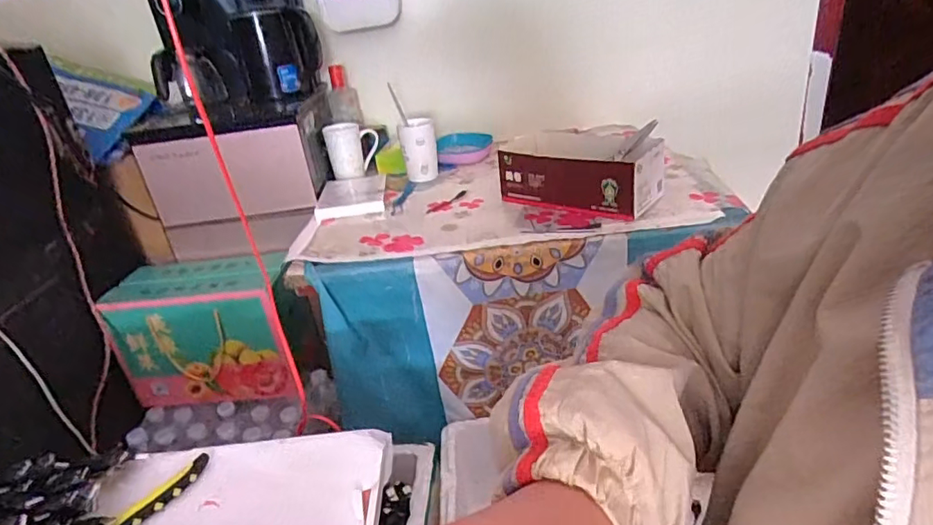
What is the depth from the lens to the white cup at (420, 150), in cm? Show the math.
Opposite edges: (413, 118), (426, 182)
Physical size across the view: about 13.7 cm
Size in the image = sqrt((426 - 413)^2 + (182 - 118)^2) = 65 px
Focal length: about 550 px
Depth = focal length * physical size / size in the image = 550 * 13.7 / 65 = 115.9 cm
